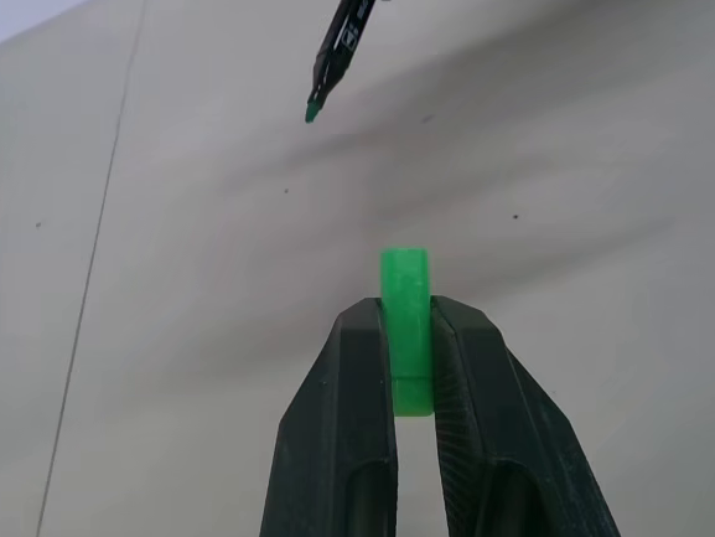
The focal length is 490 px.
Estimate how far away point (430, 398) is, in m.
0.09
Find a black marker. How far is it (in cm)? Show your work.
Position in the image: (353, 11)
Opposite edges: (324, 40), (354, 53)
Size in pixels = sqrt((354 - 324)^2 + (53 - 40)^2) = 33 px
True size: about 1.2 cm
Depth = focal length * true size / size in pixels = 490 * 1.2 / 33 = 17.8 cm
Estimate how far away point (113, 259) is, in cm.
26.8
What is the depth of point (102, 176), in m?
0.32
